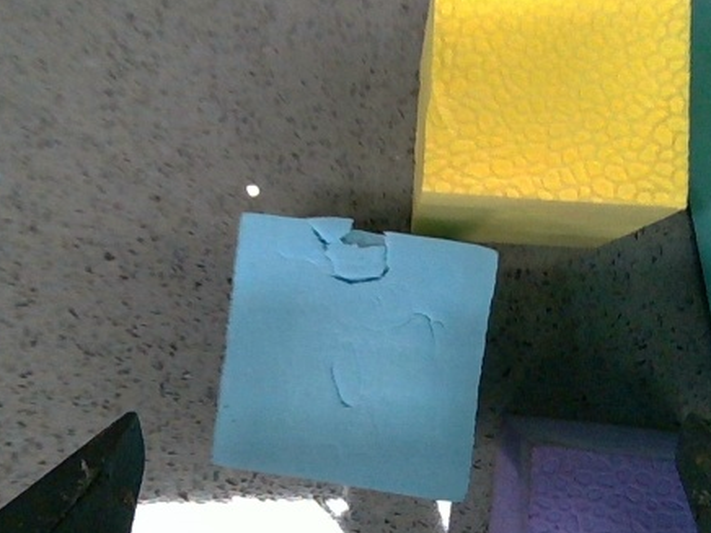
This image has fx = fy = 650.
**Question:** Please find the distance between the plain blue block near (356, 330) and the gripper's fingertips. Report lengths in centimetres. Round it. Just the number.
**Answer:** 4

